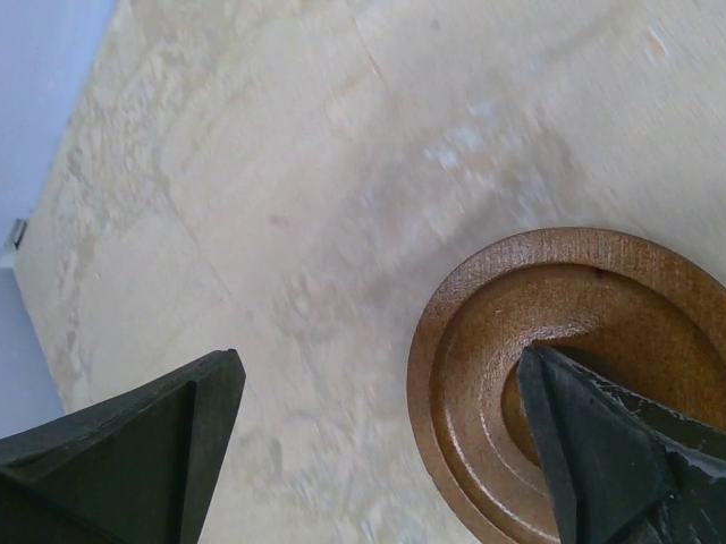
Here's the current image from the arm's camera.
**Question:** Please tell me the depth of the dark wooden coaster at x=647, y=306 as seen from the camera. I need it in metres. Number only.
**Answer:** 0.122

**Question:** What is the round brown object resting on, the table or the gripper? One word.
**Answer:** Table

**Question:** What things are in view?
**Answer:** A round brown wooden object, a beige stone-like surface and two dark gripper fingers.

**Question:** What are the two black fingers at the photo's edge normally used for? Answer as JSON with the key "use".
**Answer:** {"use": "gripping objects"}

